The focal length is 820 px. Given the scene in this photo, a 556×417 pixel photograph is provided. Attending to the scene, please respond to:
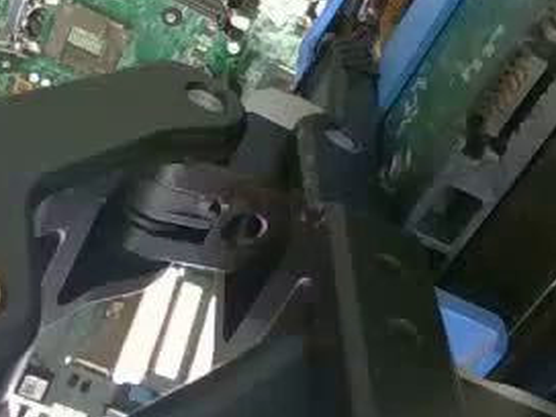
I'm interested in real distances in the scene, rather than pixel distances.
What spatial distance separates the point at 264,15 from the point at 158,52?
0.067m

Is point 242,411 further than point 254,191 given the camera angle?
No

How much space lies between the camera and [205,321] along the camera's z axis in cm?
55.1

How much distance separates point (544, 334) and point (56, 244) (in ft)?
0.209

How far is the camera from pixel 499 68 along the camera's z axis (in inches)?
4.03

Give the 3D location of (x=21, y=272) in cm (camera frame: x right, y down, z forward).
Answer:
(-2.2, 0.5, 7.3)

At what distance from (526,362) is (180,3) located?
0.379 m

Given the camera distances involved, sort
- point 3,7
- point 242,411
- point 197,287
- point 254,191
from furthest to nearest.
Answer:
point 197,287, point 3,7, point 254,191, point 242,411

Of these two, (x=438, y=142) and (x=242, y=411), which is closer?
(x=242, y=411)

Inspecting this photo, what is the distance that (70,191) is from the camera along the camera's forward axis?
96 mm

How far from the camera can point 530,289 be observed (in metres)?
0.115

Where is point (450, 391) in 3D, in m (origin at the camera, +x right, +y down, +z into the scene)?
(0.016, 0.017, 0.075)

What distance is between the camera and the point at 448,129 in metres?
0.110

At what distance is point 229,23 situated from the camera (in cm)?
44.5

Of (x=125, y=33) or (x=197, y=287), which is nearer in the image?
(x=125, y=33)

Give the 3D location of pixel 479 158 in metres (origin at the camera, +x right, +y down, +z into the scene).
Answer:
(0.027, -0.007, 0.106)

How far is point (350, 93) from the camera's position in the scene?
0.136 meters

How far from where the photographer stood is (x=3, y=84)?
50.1 cm

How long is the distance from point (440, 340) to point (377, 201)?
0.033 meters

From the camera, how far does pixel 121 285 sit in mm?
108

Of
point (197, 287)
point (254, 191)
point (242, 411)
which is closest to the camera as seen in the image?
point (242, 411)

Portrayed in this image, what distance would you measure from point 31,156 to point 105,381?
15.99 inches
